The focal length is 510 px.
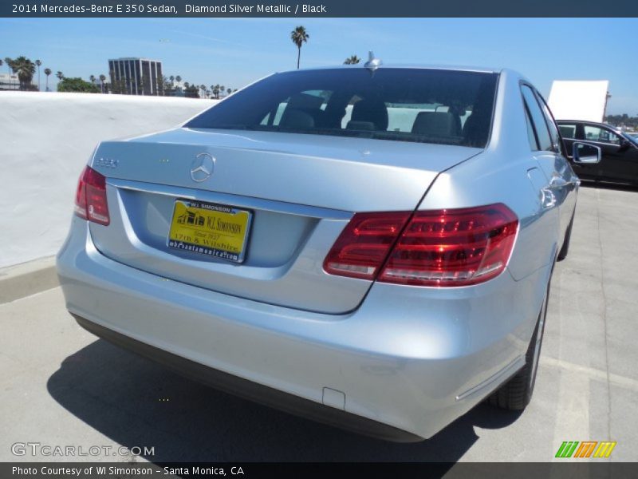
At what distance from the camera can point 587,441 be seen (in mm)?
2379

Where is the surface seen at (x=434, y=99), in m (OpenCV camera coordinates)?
(0.55, -0.66, 2.44)

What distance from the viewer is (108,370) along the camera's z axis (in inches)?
112

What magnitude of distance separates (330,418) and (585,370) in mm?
2071

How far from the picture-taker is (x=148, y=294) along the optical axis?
1900 mm

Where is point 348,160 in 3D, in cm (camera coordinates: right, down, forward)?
(9, -25, 165)

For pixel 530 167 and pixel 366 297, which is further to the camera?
pixel 530 167

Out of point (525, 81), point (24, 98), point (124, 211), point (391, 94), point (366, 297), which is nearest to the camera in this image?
point (366, 297)

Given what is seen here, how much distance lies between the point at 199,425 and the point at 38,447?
2.21 ft

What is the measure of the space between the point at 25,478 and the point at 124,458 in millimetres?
372

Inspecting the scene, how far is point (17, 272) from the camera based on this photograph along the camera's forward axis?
3.76m

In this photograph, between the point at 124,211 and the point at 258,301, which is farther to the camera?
the point at 124,211

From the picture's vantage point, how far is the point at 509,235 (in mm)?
1694

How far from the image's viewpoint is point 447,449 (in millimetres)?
2295

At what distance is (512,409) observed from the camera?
99.8 inches

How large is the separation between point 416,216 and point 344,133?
2.52 ft

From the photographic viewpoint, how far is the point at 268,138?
2.06 meters

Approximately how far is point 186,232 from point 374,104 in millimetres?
1165

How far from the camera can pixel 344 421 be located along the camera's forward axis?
1.66 meters

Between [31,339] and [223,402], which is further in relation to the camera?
[31,339]

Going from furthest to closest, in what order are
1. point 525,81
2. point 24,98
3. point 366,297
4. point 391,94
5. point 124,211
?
point 24,98 > point 525,81 > point 391,94 > point 124,211 > point 366,297

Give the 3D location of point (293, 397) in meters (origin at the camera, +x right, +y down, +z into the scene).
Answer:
(-0.08, 0.52, 1.70)

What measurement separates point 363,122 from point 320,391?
1291 millimetres
